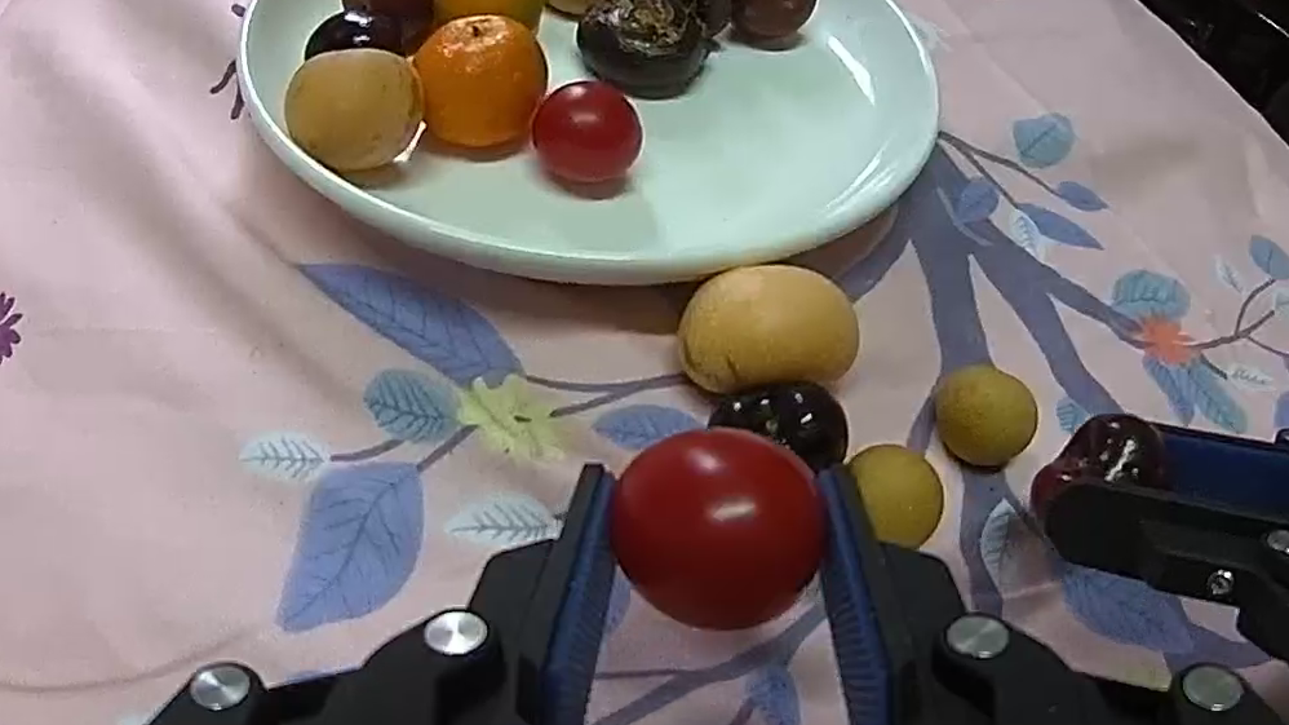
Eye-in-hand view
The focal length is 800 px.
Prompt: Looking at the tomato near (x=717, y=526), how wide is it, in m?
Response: 0.030 meters

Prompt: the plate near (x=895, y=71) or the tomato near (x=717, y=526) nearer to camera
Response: The tomato

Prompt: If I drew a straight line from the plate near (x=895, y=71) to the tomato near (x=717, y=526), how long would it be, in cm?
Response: 24.1 centimeters

